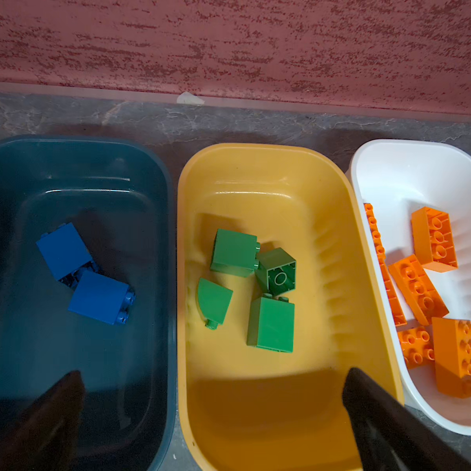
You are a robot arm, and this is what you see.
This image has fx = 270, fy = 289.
**Question:** Is the yellow tub at (261, 411) positioned less than 120mm from the arm's fingertips?
**Answer:** no

**Question:** Could you work out how far sideways the hand must move to line up with the blue square plastic brick at (102, 300)?
**Answer:** 88mm to the left or so.

**Question:** Left or right of the claw is the small green plastic brick at (272, 313)?
**Answer:** Confirmed: right.

**Question:** How far ahead of the fingertips, in the direction they point, is the small green plastic brick at (272, 313)?
**Answer:** Around 115mm to go.

**Question:** The distance from the gripper fingertips to the orange plastic brick at (432, 226) is what?
**Answer:** About 328mm from the orange plastic brick at (432, 226).

